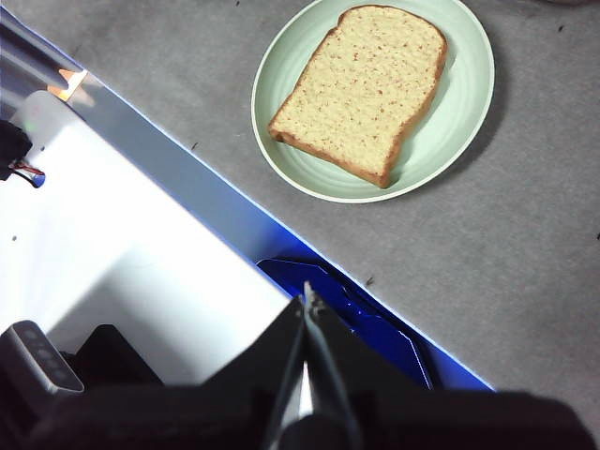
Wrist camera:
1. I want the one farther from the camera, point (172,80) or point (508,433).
Point (172,80).
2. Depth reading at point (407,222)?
Around 33.8 centimeters.
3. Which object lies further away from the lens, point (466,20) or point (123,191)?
Point (123,191).
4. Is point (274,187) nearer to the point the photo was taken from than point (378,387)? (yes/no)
No.
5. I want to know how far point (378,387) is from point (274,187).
Around 31.3 centimeters.
